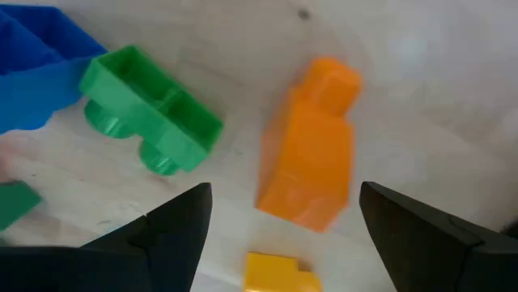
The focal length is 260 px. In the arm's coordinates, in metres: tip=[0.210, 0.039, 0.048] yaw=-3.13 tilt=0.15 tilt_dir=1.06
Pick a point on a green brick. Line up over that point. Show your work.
Green brick: pixel (150, 121)
Spot straight below the gripper: (285, 192)
Offset right in the picture ~ -0.065 m
Offset up in the picture ~ 0.022 m
Picture right, in the arm's axes = (cos(yaw), sin(yaw)) = (cos(-3.13), sin(-3.13)) = (-1.000, -0.012)
Picture up, in the arm's axes = (-sin(yaw), cos(yaw)) = (0.012, -1.000)
Move = offset right * picture right + offset up * picture up = -0.065 * (-1.000, -0.012) + 0.022 * (0.012, -1.000) = (0.065, -0.021) m
New position = tip + move = (0.210, 0.039) + (0.065, -0.021) = (0.275, 0.018) m
Length of the move = sqrt(0.065**2 + (-0.021)**2) = 0.068 m
Lined up to begin with (within 0.02 m)? 0.068 >= 0.02, so no
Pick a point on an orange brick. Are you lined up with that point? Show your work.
Orange brick: pixel (312, 146)
Spot straight below the gripper: (285, 192)
Offset right in the picture ~ 0.010 m
Offset up in the picture ~ 0.016 m
Picture right, in the arm's axes = (cos(yaw), sin(yaw)) = (cos(-3.13), sin(-3.13)) = (-1.000, -0.012)
Picture up, in the arm's axes = (-sin(yaw), cos(yaw)) = (0.012, -1.000)
Move = offset right * picture right + offset up * picture up = 0.010 * (-1.000, -0.012) + 0.016 * (0.012, -1.000) = (-0.010, -0.016) m
New position = tip + move = (0.210, 0.039) + (-0.010, -0.016) = (0.200, 0.023) m
Length of the move = sqrt((-0.010)**2 + (-0.016)**2) = 0.019 m
Lined up (within 0.02 m)? 0.019 < 0.02, so yes
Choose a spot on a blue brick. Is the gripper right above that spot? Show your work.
Blue brick: pixel (36, 69)
Spot straight below the gripper: (285, 192)
Offset right in the picture ~ -0.101 m
Offset up in the picture ~ 0.047 m
Picture right, in the arm's axes = (cos(yaw), sin(yaw)) = (cos(-3.13), sin(-3.13)) = (-1.000, -0.012)
Picture up, in the arm's axes = (-sin(yaw), cos(yaw)) = (0.012, -1.000)
Move = offset right * picture right + offset up * picture up = -0.101 * (-1.000, -0.012) + 0.047 * (0.012, -1.000) = (0.102, -0.046) m
New position = tip + move = (0.210, 0.039) + (0.102, -0.046) = (0.312, -0.007) m
Length of the move = sqrt(0.102**2 + (-0.046)**2) = 0.112 m
Lined up (within 0.02 m)? 0.112 >= 0.02, so no
